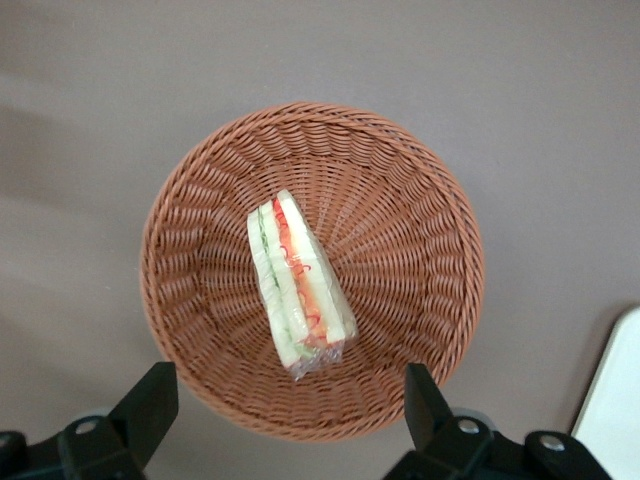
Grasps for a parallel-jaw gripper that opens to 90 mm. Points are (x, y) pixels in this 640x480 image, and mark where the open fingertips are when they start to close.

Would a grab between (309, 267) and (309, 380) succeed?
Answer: No

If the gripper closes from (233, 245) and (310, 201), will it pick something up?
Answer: No

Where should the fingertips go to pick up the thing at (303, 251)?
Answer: [[255, 316], [343, 277]]

